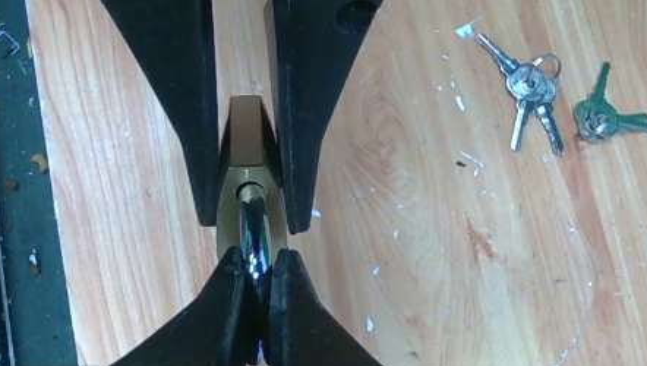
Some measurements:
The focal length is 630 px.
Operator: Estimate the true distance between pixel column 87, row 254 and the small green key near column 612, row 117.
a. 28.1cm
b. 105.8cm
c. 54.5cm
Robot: a.
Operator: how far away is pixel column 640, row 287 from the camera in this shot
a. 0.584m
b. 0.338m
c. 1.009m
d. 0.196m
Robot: b.
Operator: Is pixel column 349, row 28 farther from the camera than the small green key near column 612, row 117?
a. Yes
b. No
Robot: b.
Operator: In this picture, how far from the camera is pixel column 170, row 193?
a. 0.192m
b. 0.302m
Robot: b.
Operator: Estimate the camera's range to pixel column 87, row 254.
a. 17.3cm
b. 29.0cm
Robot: b.
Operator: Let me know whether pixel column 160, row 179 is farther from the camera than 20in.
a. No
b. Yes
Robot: a.
